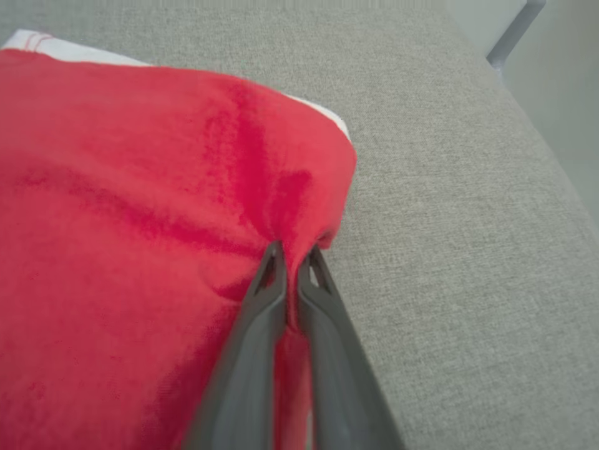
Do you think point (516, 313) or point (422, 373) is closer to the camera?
I'd say point (422, 373).
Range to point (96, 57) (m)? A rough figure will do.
Depth: 0.14 m.
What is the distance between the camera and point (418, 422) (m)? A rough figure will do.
Roughly 0.12 m from the viewpoint.
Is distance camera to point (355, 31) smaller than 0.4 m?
yes
